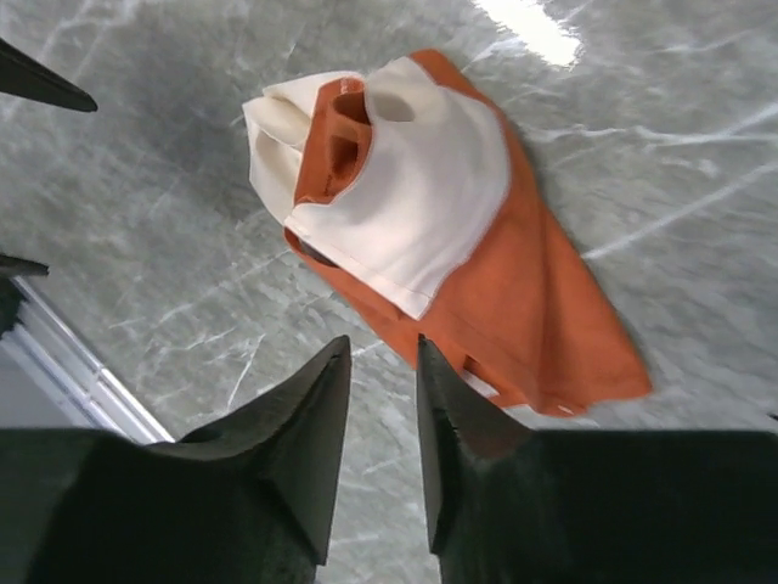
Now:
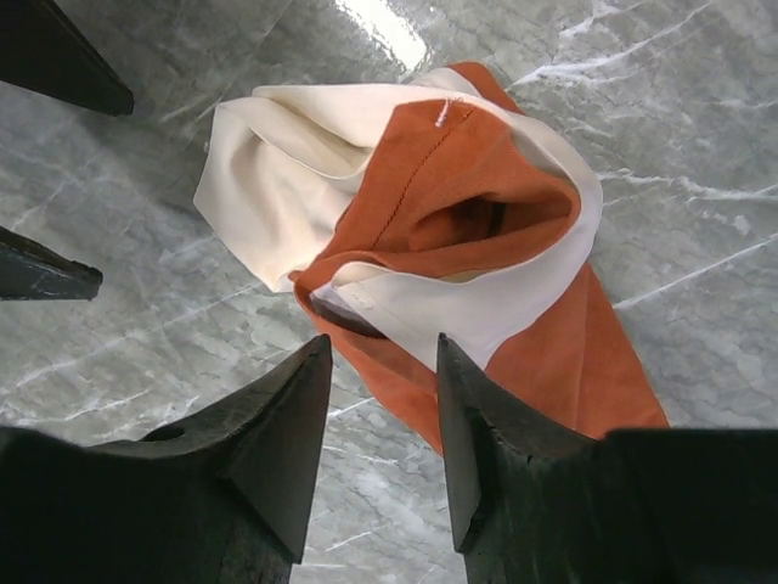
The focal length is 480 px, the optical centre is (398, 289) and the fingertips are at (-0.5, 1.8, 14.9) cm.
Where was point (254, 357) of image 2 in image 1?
[299, 302]
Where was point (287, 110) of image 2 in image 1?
[284, 103]
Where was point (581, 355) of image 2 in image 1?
[543, 298]
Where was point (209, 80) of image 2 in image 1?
[258, 92]
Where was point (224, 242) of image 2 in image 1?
[269, 211]
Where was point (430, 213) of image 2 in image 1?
[340, 161]
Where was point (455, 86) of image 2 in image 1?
[404, 72]
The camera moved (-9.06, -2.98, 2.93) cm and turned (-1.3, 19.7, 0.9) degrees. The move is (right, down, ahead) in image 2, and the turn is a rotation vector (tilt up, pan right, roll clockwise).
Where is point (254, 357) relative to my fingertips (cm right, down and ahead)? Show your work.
In image 1: (299, 302)
Lens distortion: small
Without the rotation = (299, 302) rotated by (1.3, -19.7, -0.9) degrees = (106, 295)
Shift in x = 106 - 254 = -148 px
Pixels from centre = 106 - 398 = -292 px
Depth = (focal length * move right - pixels from centre * move ahead) / shift = (480 * (-9.06) - (-292) * 2.93) / (-148) = (-4348.8 - (-855.56)) / (-148) = -3493.24 / (-148) = 23.6 cm
Right of the camera = (x - centre x) * depth / focal length = (254 - 398) * 23.6 / 480 = -7.1 cm
Down from the camera = (y - centre y) * depth / focal length = (357 - 289) * 23.6 / 480 = 3.3 cm
Offset = (right, down, depth) - fingertips = (-7.1, 3.3, 23.6) - (-0.5, 1.8, 14.9) = (-6.6, 1.5, 8.7) cm
Would closing now pinch that exact spot? no
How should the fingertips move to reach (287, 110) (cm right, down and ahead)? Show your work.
In image 1: (284, 103)
Lens distortion: small
Without the rotation = (284, 103) rotated by (1.3, -19.7, -0.9) degrees = (79, 62)
Shift in x = 79 - 287 = -208 px
Pixels from centre = 79 - 398 = -319 px
Depth = (focal length * move right - pixels from centre * move ahead) / shift = (480 * (-9.06) - (-319) * 2.93) / (-208) = (-4348.8 - (-934.67)) / (-208) = -3414.13 / (-208) = 16.4 cm
Right of the camera = (x - centre x) * depth / focal length = (287 - 398) * 16.4 / 480 = -3.8 cm
Down from the camera = (y - centre y) * depth / focal length = (110 - 289) * 16.4 / 480 = -6.1 cm
Offset = (right, down, depth) - fingertips = (-3.8, -6.1, 16.4) - (-0.5, 1.8, 14.9) = (-3.3, -7.9, 1.5) cm
Would closing now pinch that exact spot? no
